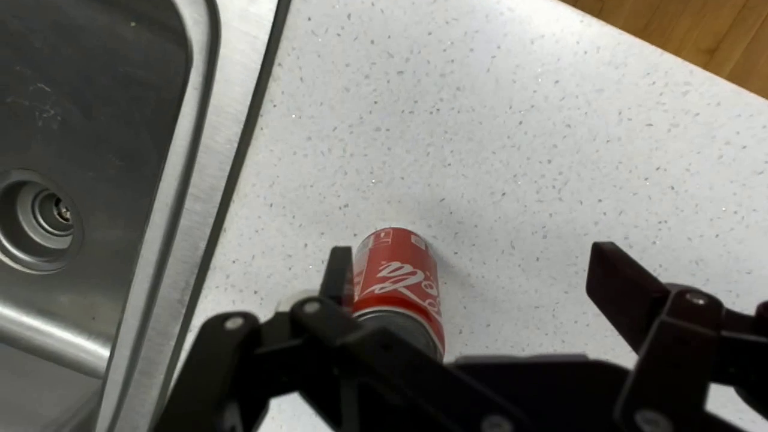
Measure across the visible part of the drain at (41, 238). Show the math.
True span ≈ 10.0 cm
Edge pixels: (41, 176), (41, 272)
Span in pixels = 272 - 176 = 96 px
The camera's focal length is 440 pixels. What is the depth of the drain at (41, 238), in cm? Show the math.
Distance from the camera = focal length · true span / span in pixels = 440 · 10.0 / 96 = 45.8 cm
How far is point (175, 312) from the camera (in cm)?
31.4
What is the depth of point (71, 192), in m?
0.43
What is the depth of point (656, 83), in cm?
27.3
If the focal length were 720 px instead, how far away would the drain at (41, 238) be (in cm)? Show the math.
Distance from the camera = focal length · true span / span in pixels = 720 · 10.0 / 96 = 75.0 cm
